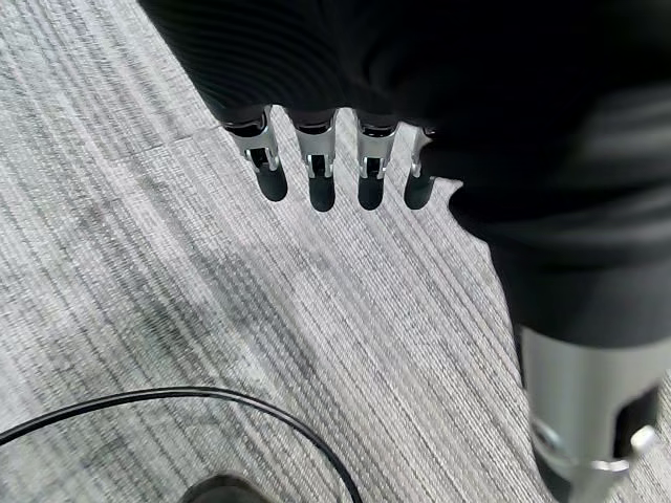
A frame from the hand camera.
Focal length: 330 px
> So is the spot at x=325, y=152 further from the camera than 20 cm, would you say?
no
> Tell me the distance from the viewpoint to the spot at x=329, y=321.
In this image, the depth of the spot at x=329, y=321 is roughly 29.7 cm.
> Estimate the extra distance from the camera to the spot at x=194, y=125 compared with the spot at x=549, y=325.
The difference in camera distance, the spot at x=194, y=125 minus the spot at x=549, y=325, is 22.9 cm.
> In this picture, how far from the camera is the spot at x=425, y=467?
The spot at x=425, y=467 has a depth from the camera of 30.2 cm.
> closer to camera: the spot at x=329, y=140 or the spot at x=444, y=159?
Comparing the spot at x=329, y=140 and the spot at x=444, y=159, the smaller distance from the camera belongs to the spot at x=444, y=159.
